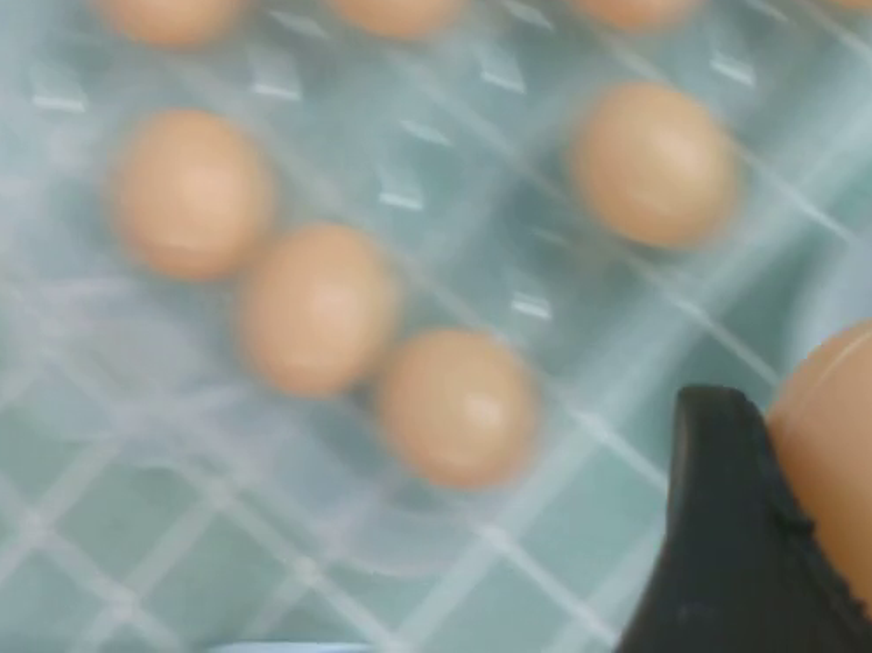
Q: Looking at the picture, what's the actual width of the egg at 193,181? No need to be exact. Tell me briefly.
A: The estimated width of the egg at 193,181 is 5 cm.
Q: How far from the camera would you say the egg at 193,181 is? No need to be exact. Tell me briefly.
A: The z-distance from the camera to the egg at 193,181 is 31 cm.
